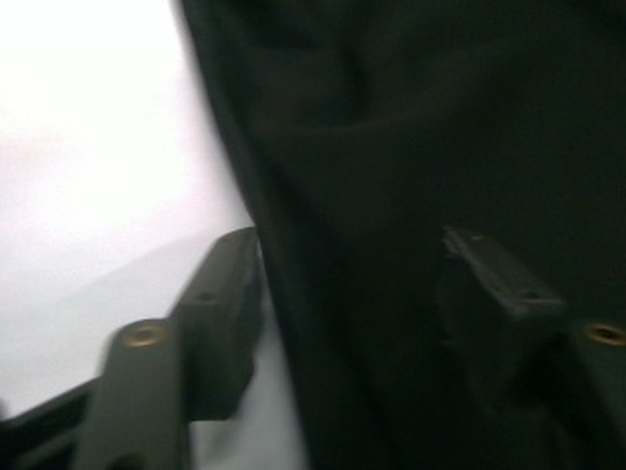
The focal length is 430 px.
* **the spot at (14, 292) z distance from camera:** 104mm
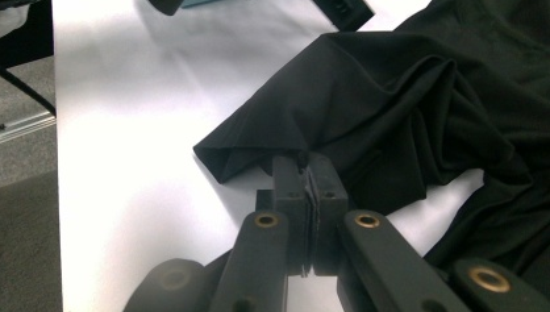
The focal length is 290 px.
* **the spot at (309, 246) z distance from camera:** 81mm
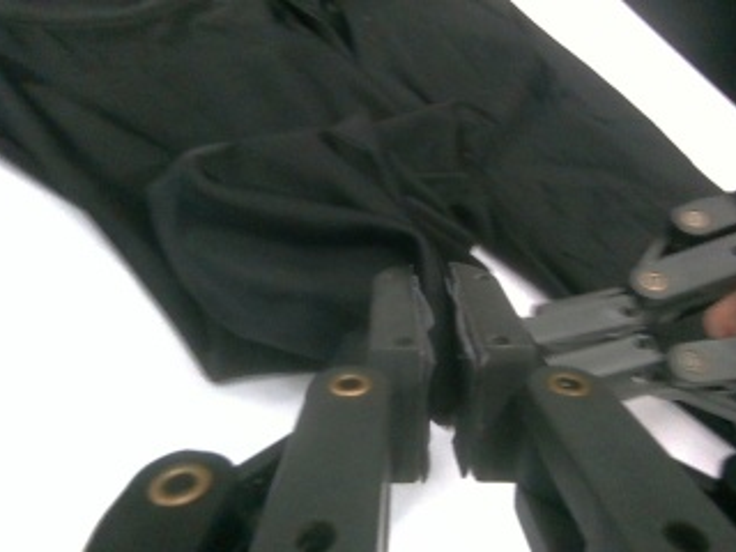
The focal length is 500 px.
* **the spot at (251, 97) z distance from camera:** 211mm
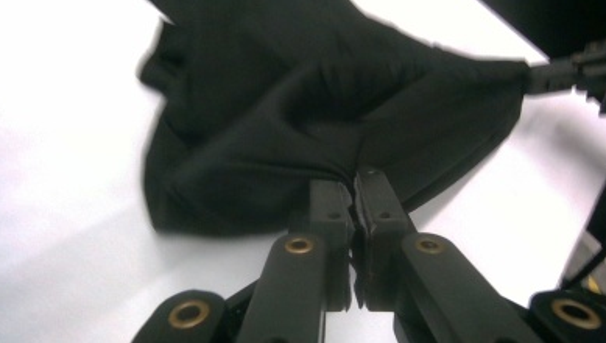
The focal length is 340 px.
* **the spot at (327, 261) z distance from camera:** 72mm
